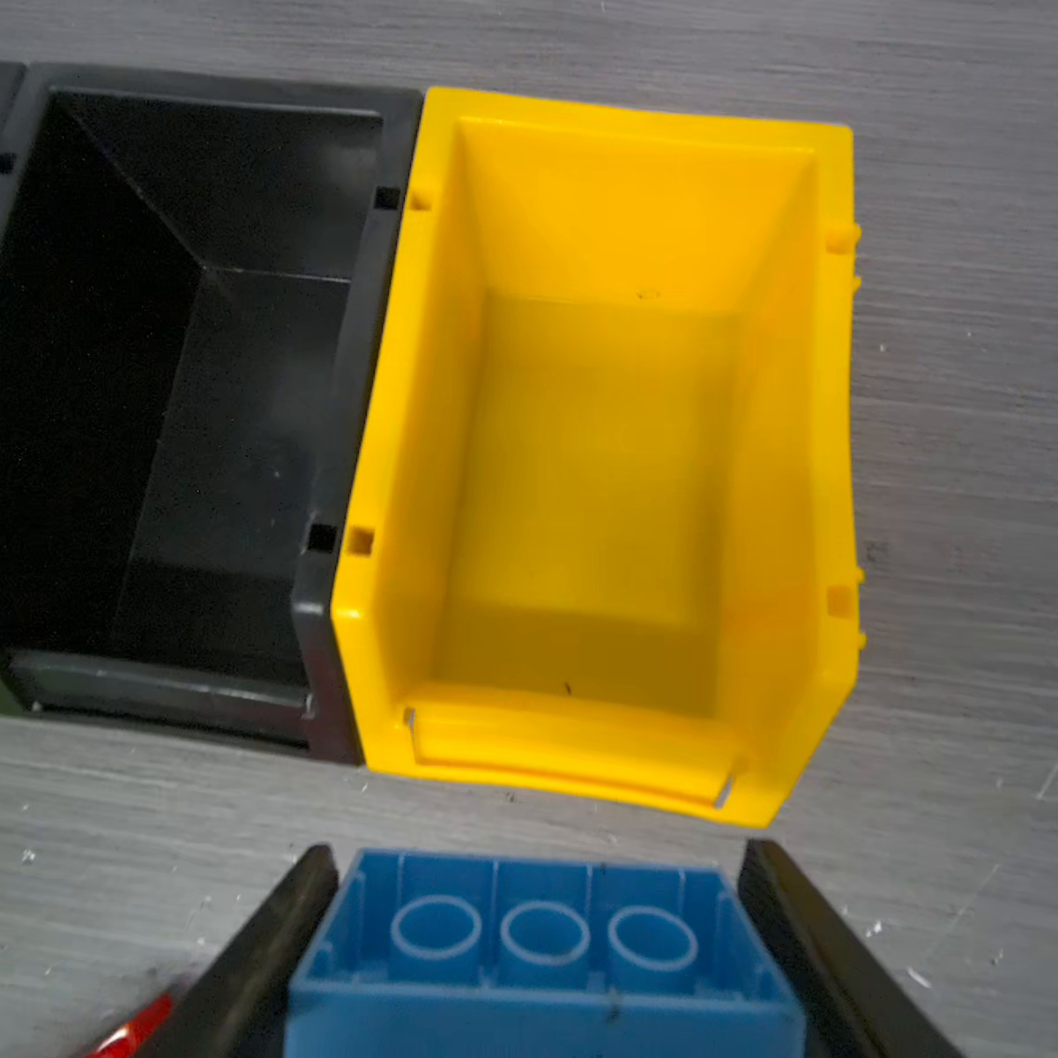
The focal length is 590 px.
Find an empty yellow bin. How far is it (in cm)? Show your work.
Pixel: (823, 458)
Opposite edges: (367, 413), (851, 485)
Span in the image = √((851 - 367)² + (485 - 413)²) = 489 px
Physical span ≈ 11.9 cm
Depth = focal length · physical span / span in the image = 590 · 11.9 / 489 = 14.4 cm
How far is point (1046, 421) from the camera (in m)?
0.228
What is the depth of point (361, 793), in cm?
20.6
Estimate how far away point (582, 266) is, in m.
0.217
